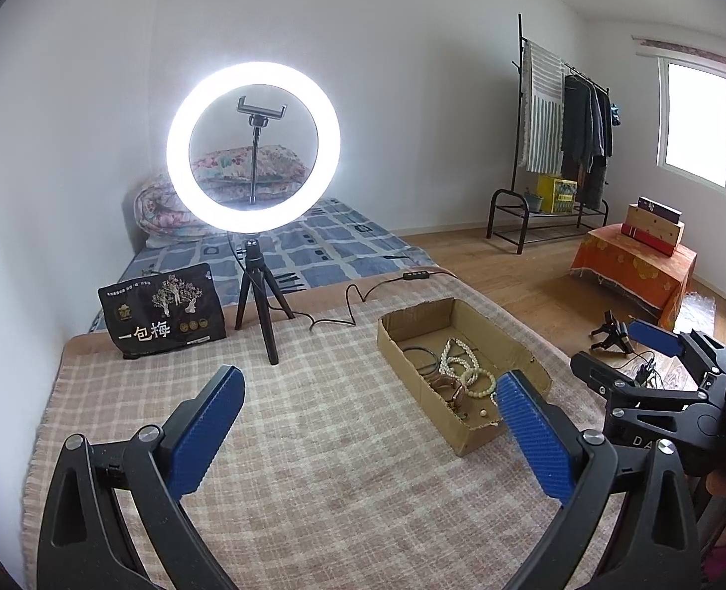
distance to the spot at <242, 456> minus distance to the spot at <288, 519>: 6.8 cm
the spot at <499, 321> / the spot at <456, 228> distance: 176.3 cm
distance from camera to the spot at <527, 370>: 41.3 cm
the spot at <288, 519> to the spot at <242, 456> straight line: 10.5 cm
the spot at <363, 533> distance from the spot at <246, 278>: 43.0 cm
